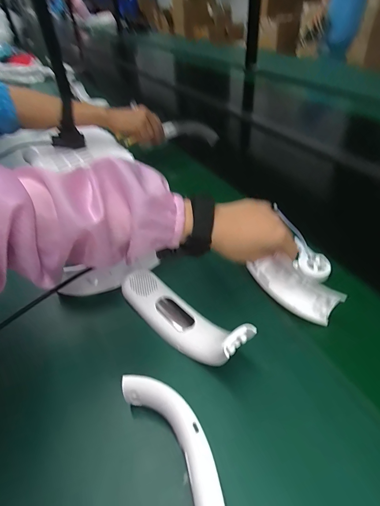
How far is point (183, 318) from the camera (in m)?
0.327
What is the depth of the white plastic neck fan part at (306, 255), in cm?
45.6
